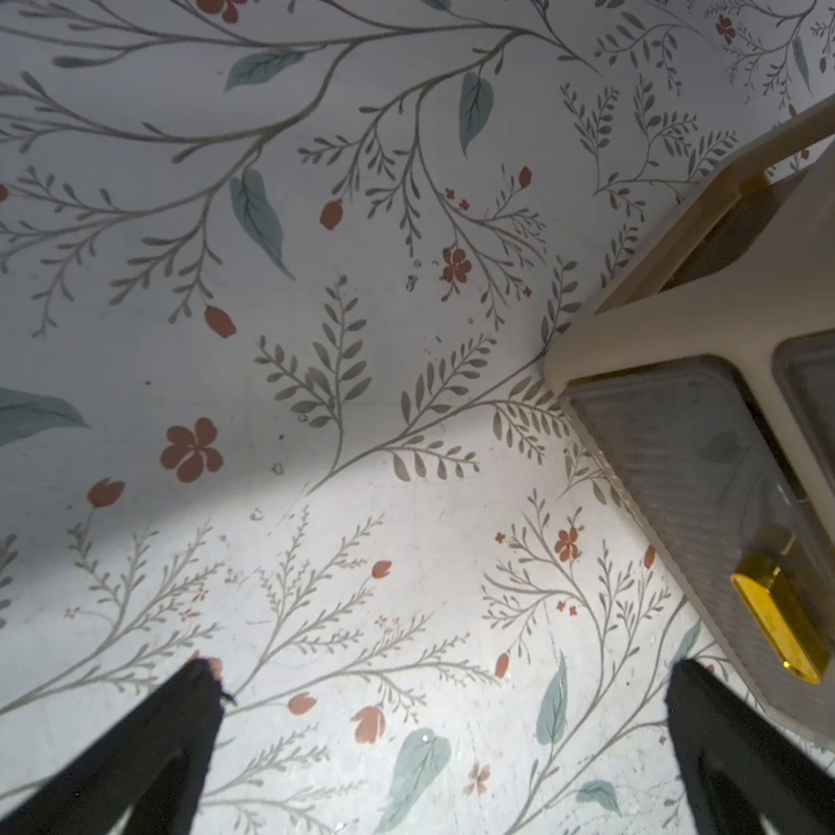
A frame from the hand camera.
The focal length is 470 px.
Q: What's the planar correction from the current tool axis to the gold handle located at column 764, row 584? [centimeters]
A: Right 10.1 centimeters / down 2.2 centimeters.
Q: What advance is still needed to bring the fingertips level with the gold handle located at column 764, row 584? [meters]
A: 0.046 meters.
